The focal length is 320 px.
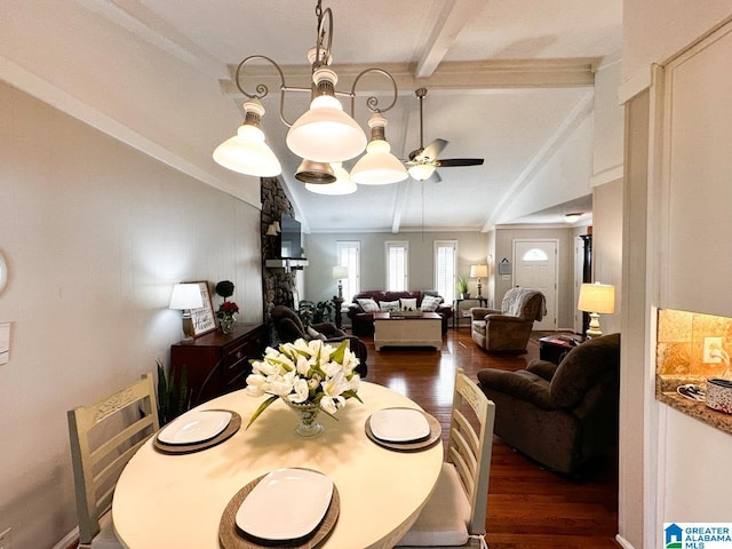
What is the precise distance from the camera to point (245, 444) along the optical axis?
1.21 meters

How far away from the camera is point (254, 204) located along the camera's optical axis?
4.42m

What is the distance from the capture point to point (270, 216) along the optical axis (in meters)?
5.07

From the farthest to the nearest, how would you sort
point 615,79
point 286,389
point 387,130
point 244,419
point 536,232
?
point 536,232 > point 387,130 > point 615,79 > point 244,419 > point 286,389

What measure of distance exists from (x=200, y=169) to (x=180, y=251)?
850mm

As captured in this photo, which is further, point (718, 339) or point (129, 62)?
point (129, 62)

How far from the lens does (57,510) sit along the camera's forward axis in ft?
5.40

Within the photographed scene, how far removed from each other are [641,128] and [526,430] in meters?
2.05

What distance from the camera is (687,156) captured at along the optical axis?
1.34 metres

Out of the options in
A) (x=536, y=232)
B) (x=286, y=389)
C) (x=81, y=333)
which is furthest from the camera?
(x=536, y=232)

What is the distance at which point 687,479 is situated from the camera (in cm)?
137

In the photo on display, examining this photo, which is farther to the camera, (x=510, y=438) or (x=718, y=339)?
(x=510, y=438)

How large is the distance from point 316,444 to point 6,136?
6.33 ft

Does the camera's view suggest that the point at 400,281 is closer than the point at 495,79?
No

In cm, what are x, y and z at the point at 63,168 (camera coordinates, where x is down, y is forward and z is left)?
(-57, 169, 162)

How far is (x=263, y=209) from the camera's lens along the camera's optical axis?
15.7 ft

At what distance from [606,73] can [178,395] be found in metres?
4.74

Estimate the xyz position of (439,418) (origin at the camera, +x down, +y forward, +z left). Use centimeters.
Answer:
(140, 307, -72)

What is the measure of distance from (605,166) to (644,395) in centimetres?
254

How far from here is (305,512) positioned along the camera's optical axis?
2.78ft

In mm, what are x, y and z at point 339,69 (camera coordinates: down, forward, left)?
(-1913, 2941, 250)

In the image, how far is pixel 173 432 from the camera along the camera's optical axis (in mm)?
1243

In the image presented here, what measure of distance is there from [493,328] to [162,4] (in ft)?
17.7
